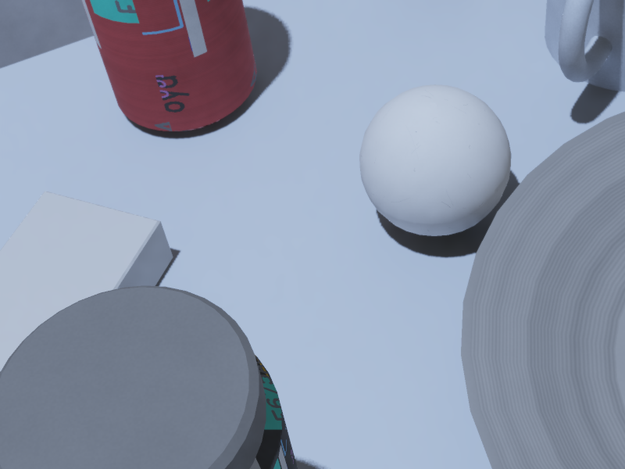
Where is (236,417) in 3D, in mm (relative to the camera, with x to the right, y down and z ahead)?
(-17, 40, 231)

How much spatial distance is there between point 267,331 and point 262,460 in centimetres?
14.5

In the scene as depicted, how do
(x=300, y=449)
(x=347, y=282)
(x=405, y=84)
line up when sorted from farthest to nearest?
(x=405, y=84) > (x=347, y=282) > (x=300, y=449)

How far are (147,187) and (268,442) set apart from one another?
0.216 m

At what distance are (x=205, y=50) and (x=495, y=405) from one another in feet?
0.622

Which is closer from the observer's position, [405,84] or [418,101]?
[418,101]

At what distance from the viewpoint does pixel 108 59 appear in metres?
0.436

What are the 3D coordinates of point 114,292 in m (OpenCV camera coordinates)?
(-0.049, 0.014, 0.257)

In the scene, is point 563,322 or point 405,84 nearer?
point 563,322

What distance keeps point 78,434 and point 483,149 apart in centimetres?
19.2

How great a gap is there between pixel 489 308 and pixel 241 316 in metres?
0.094

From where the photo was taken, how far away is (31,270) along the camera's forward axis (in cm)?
38.8

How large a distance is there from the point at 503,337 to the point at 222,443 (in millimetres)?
151

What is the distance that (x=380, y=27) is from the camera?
1.613ft

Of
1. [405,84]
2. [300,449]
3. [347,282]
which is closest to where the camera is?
[300,449]

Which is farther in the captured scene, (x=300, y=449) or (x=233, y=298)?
(x=233, y=298)

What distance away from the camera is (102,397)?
0.781ft

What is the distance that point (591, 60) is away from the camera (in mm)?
421

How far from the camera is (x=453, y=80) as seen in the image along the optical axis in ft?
1.517

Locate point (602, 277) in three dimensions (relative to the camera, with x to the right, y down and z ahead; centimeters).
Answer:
(10.5, 1.6, 37.6)

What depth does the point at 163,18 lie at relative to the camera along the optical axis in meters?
0.407

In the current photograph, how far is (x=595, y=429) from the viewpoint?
1.104ft

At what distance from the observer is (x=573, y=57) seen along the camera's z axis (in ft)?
1.305
